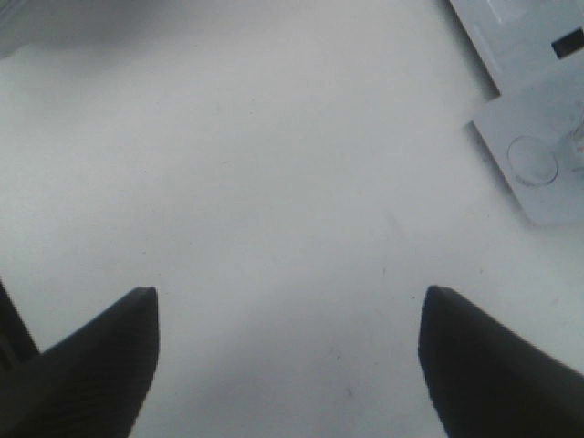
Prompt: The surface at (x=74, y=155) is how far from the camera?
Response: about 27.0 centimeters

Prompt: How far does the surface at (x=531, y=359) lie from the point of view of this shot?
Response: about 8.3 centimeters

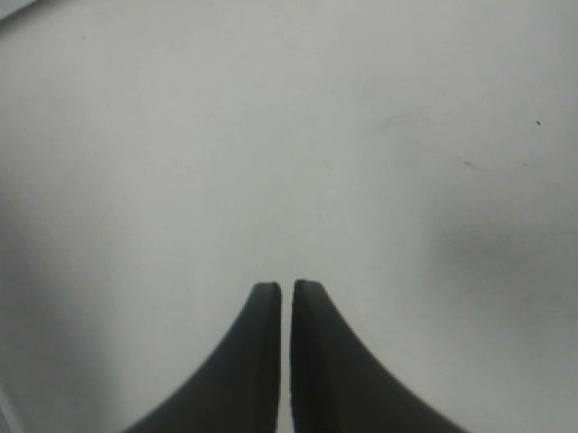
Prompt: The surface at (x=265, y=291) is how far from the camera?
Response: about 11.1 centimeters

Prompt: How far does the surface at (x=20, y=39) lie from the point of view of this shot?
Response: about 30.2 centimeters

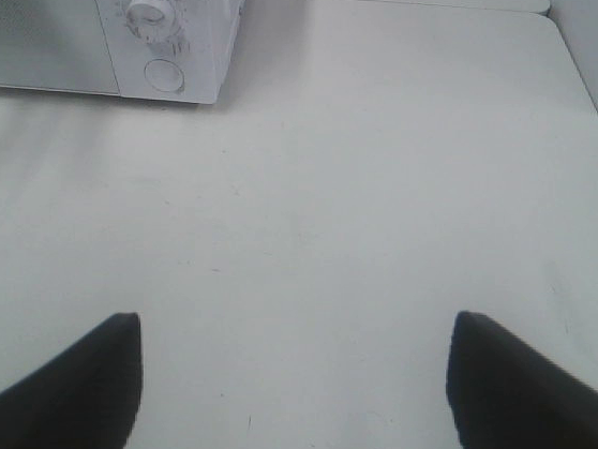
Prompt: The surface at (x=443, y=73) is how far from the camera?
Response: about 59.2 centimeters

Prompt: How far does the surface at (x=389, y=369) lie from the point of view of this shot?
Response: about 37.5 centimeters

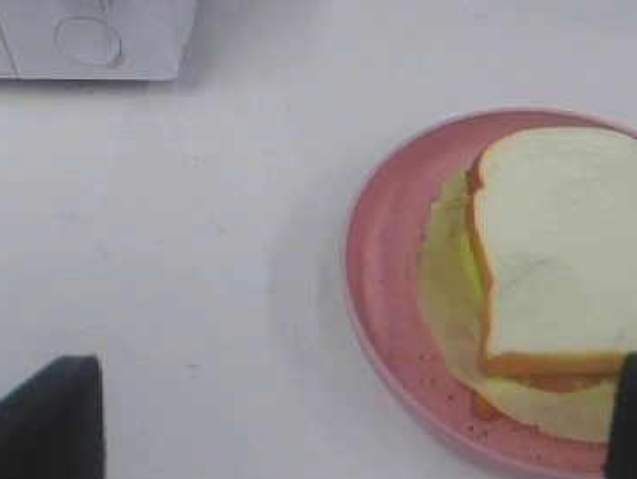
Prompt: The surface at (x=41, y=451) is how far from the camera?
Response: about 9.9 centimeters

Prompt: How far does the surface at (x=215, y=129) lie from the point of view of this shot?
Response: about 51.6 centimeters

